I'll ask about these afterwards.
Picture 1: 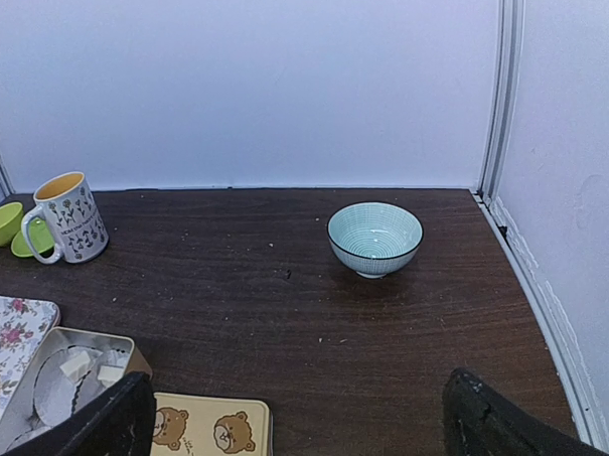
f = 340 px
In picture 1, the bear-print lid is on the left.
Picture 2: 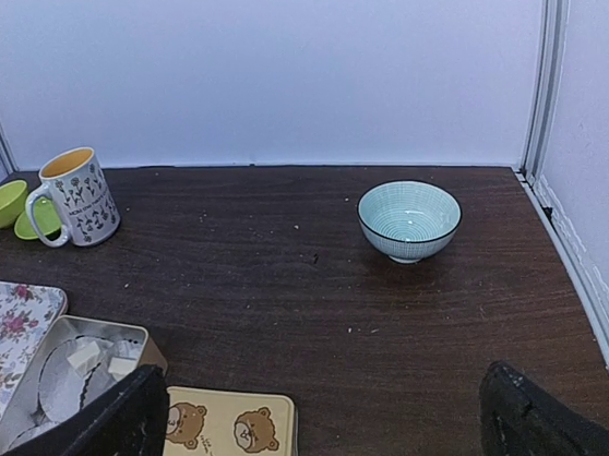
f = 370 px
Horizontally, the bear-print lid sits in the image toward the left.
